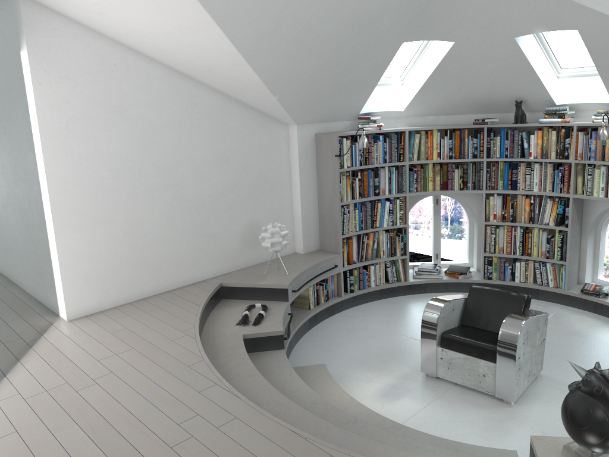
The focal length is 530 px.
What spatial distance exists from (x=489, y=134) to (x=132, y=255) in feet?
13.7

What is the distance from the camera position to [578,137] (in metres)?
5.63

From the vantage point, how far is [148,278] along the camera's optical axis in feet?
16.2

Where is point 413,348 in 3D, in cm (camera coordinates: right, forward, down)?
(107, 515, 133)

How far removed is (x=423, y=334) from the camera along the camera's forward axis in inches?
179

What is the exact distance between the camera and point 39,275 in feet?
15.8

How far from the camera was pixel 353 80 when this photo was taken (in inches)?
211

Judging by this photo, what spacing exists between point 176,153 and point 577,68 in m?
4.30

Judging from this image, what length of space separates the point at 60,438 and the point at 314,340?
9.70ft

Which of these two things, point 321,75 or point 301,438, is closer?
point 301,438

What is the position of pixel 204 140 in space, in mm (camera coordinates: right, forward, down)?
(-981, 5161, -710)

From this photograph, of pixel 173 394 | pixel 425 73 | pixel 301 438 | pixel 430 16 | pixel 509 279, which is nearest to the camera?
pixel 301 438

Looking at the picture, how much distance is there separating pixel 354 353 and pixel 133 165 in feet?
8.91

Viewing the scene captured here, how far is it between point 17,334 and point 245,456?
258 cm

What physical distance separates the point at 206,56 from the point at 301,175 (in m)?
2.00

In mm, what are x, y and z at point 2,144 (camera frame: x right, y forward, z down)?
(-2837, 4955, -642)

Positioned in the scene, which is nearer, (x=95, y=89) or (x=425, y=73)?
(x=95, y=89)

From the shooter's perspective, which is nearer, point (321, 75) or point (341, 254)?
point (321, 75)

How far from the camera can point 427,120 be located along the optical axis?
6500 millimetres

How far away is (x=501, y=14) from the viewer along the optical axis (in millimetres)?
4805

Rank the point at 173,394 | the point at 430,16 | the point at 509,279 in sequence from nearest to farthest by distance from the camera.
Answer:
the point at 173,394 < the point at 430,16 < the point at 509,279

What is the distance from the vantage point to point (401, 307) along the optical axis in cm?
619

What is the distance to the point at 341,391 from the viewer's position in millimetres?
4146
